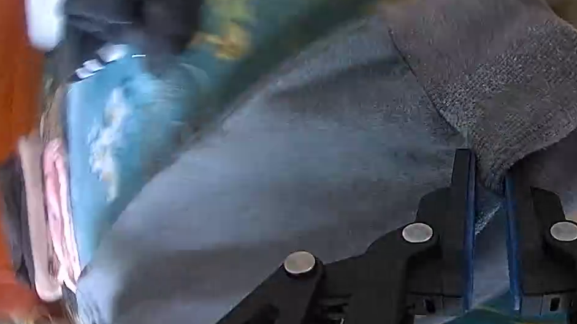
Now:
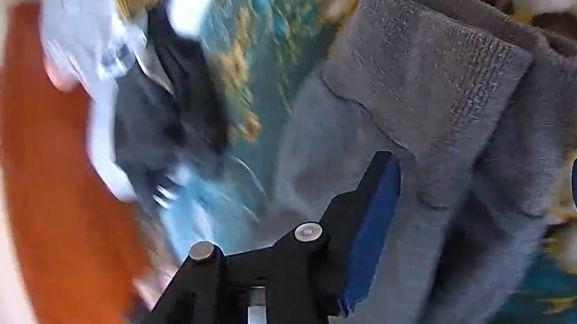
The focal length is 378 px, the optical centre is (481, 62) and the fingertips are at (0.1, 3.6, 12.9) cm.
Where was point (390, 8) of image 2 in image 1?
out of view
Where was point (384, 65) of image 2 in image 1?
[464, 38]
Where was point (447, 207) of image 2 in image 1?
[488, 210]
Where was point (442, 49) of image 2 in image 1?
[551, 46]
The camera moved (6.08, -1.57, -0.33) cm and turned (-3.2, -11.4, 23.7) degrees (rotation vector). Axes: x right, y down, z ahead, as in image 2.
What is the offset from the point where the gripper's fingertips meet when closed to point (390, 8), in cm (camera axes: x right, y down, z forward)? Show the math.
Same point in image 1: out of view, so can't triangulate
Depth ~ 15.2 cm
Right of the camera ~ -3.8 cm
Down from the camera ~ -2.3 cm
From the fingertips = (right, down, depth) - fingertips = (-3.8, -2.3, 15.2) - (0.1, 3.6, 12.9) = (-3.9, -5.9, 2.3) cm
Would closing now pinch that exact spot? no
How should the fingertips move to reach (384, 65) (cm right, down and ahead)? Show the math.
Same point in image 1: (464, 38)
Lens distortion: small
With the camera's turn undone = (464, 38) rotated by (3.2, 11.4, -23.7) degrees = (525, 10)
Disparity in x = 525 - 384 = 141 px
Pixels from centre = 525 - 481 = 44 px
Depth = (focal length * move right - pixels from centre * move ahead) / disparity = (378 * 6.08 - 44 * (-0.33)) / 141 = (2298.24 - (-14.52)) / 141 = 2312.76 / 141 = 16.4 cm
Right of the camera = (x - centre x) * depth / focal length = (384 - 481) * 16.4 / 378 = -4.2 cm
Down from the camera = (y - centre y) * depth / focal length = (65 - 62) * 16.4 / 378 = 0.1 cm
From the fingertips = (right, down, depth) - fingertips = (-4.2, 0.1, 16.4) - (0.1, 3.6, 12.9) = (-4.3, -3.5, 3.5) cm
Would closing now pinch that exact spot? no
